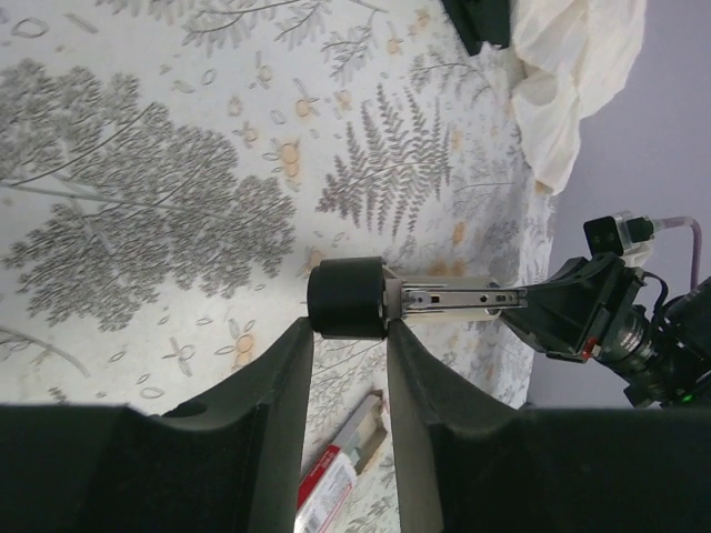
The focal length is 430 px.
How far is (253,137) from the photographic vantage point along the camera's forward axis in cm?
19.5

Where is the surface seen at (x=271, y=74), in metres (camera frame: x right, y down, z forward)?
(-0.040, -0.090, 0.197)

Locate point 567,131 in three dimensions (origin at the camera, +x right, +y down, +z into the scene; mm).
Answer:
(255, -172, 523)

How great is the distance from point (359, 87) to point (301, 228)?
0.089 metres

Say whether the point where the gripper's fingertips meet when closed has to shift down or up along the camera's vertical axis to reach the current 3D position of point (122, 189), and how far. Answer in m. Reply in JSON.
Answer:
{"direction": "up", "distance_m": 0.048}

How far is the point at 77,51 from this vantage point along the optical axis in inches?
5.35

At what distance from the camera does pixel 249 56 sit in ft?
0.608

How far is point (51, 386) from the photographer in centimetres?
14.7

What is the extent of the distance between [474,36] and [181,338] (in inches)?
11.80

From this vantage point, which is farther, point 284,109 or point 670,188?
point 670,188

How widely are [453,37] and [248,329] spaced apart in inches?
10.27

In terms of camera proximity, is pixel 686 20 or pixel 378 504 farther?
pixel 686 20

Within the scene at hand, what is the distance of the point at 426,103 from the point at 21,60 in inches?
9.37

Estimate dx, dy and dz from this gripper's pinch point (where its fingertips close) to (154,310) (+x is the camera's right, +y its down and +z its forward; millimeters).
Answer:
(-78, -3, 23)

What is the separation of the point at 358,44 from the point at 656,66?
595 mm

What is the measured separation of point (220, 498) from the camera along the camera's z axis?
0.057 m

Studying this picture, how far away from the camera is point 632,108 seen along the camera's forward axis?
0.636 meters

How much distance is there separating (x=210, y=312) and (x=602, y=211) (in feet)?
2.194

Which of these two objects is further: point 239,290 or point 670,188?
point 670,188

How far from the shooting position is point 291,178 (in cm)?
21.7

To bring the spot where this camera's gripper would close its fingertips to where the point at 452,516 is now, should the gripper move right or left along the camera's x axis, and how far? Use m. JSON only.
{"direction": "right", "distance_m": 0.017}

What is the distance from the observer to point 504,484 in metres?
0.040

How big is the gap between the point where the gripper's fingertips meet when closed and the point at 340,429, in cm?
16.8

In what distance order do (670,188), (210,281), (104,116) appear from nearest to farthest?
(104,116) < (210,281) < (670,188)

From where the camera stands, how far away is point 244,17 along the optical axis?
0.180 metres

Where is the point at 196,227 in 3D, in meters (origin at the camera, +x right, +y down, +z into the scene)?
(-0.068, -0.019, 0.180)

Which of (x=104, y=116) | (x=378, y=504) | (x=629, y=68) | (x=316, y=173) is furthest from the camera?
(x=629, y=68)
